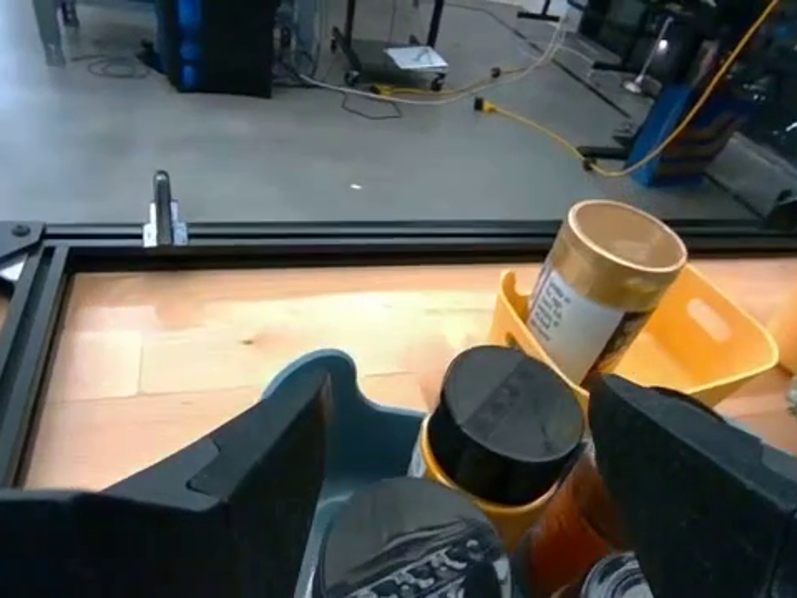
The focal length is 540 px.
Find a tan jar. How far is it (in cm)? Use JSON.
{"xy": [605, 286], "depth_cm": 24.9}
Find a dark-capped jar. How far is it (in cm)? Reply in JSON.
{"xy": [503, 419], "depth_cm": 15.9}
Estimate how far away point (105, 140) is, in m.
2.125
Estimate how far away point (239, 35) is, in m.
2.469
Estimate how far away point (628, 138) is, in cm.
326.1
